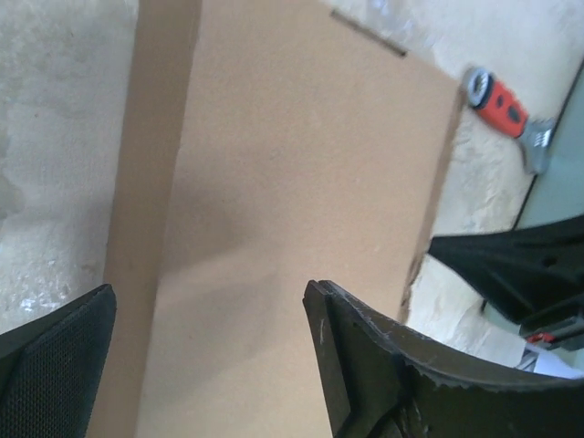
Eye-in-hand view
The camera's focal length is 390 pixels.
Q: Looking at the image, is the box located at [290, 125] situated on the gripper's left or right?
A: right
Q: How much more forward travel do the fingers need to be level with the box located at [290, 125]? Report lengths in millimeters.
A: about 61 millimeters
